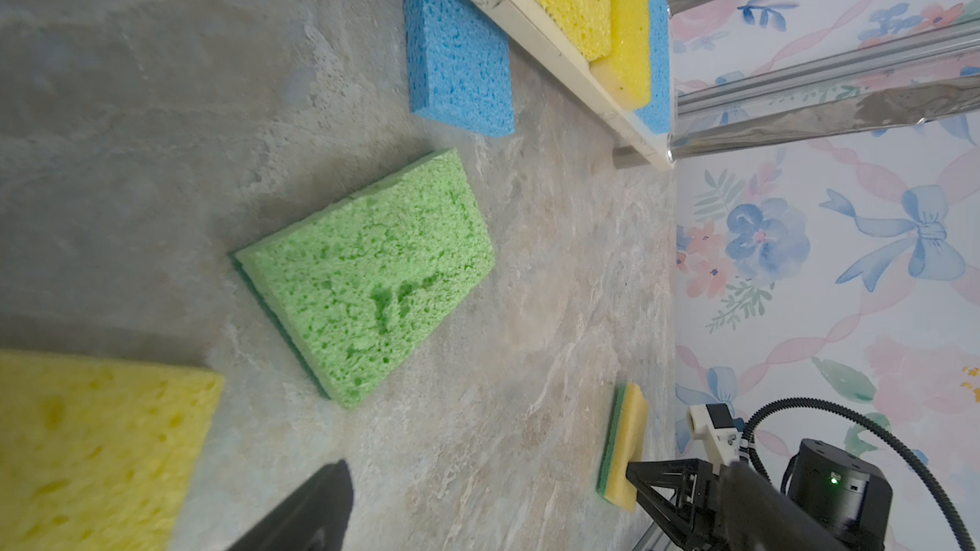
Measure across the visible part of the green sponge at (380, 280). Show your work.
Physical size ≈ 7.2 cm
Endpoints: (340, 199), (415, 348)
Size in the image = √((415 - 340)² + (348 - 199)²) = 167 px
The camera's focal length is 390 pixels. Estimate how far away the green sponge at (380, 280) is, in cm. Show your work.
Depth = focal length · physical size / size in the image = 390 · 7.2 / 167 = 16.8 cm
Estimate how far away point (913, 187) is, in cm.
61.8
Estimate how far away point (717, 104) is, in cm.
79.0
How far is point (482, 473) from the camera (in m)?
0.256
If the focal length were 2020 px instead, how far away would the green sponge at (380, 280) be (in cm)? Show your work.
Depth = focal length · physical size / size in the image = 2020 · 7.2 / 167 = 87.1 cm
